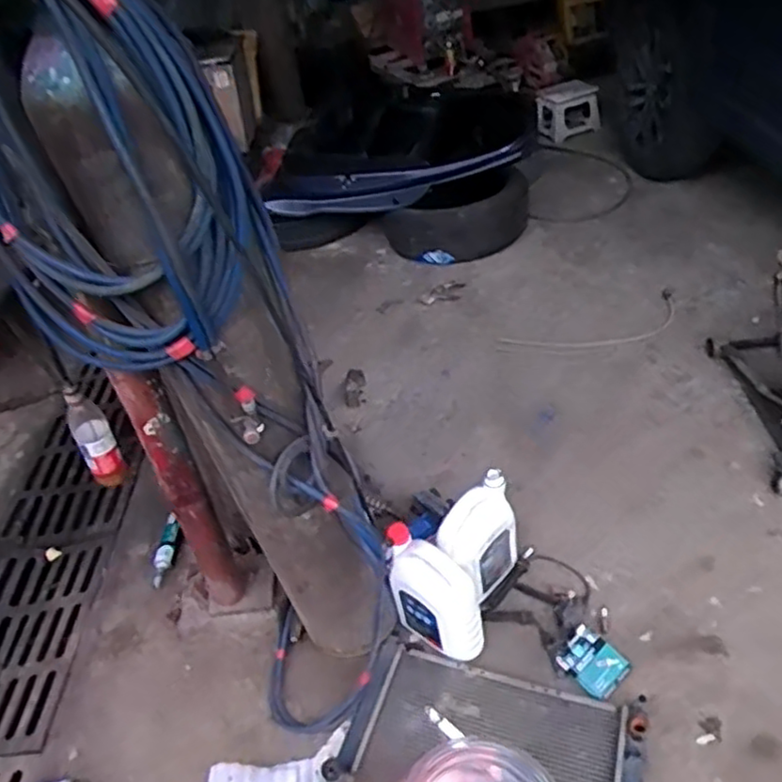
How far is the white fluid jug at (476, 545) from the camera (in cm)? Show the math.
Edges: (504, 477), (437, 546)
Physical span: about 21.6 cm
Apparent span = sqrt((504 - 437)^2 + (546 - 477)^2) = 96 px
Focal length: about 680 px
Distance from the camera = focal length * physical span / apparent span = 680 * 21.6 / 96 = 153.0 cm
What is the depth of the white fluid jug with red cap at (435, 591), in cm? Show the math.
Edges: (391, 524), (475, 658)
Physical span: about 33.2 cm
Apparent span = sqrt((475 - 391)^2 + (658 - 524)^2) = 158 px
Distance from the camera = focal length * physical span / apparent span = 680 * 33.2 / 158 = 142.9 cm
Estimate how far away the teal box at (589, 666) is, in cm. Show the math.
Edges: (568, 640), (618, 686)
Physical span: about 14.0 cm
Apparent span = sqrt((618 - 568)^2 + (686 - 640)^2) = 68 px
Distance from the camera = focal length * physical span / apparent span = 680 * 14.0 / 68 = 140.0 cm
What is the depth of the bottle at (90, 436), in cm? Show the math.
Edges: (68, 385), (114, 487)
Physical span: about 20.3 cm
Apparent span = sqrt((114 - 68)^2 + (487 - 385)^2) = 112 px
Distance from the camera = focal length * physical span / apparent span = 680 * 20.3 / 112 = 123.2 cm
